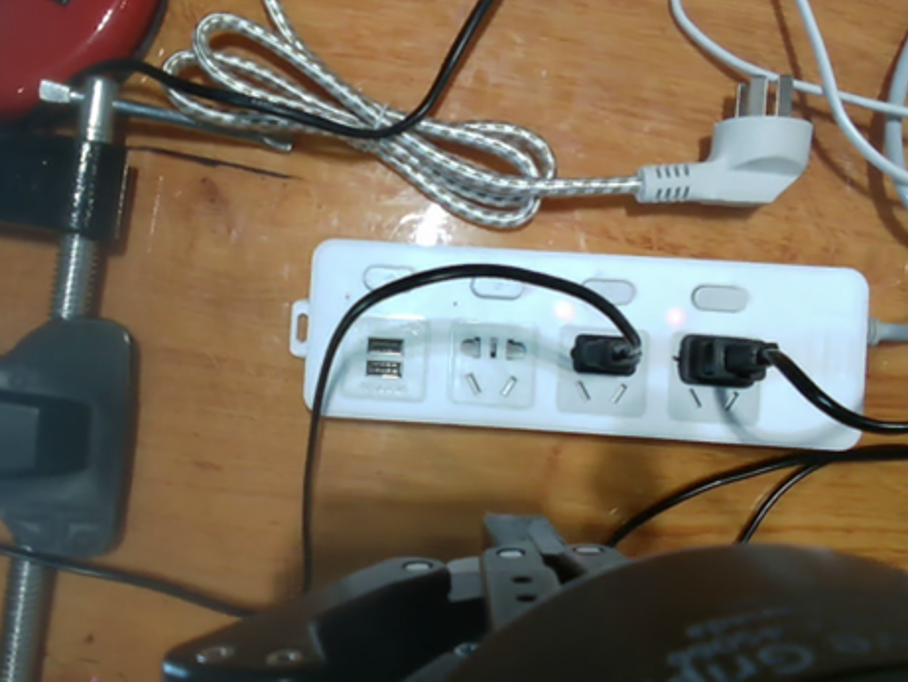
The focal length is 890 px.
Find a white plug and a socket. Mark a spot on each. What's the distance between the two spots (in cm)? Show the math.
White plug: at (761, 142), depth ≈ 34.2 cm
Socket: at (495, 347), depth ≈ 34.6 cm
Gap in the image plane ≈ 12.8 cm
Depth gap = 34.6 - 34.2 = 0.4 cm
Distance = sqrt(gap in the image plane^2 + depth gap^2) = sqrt(12.8^2 + 0.4^2) = 12.8 cm
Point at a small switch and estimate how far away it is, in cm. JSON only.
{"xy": [717, 298], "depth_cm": 34.2}
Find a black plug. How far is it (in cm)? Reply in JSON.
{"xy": [603, 355], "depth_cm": 32.1}
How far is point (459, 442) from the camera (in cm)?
37.4
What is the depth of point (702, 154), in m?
0.38
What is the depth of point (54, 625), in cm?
37.5
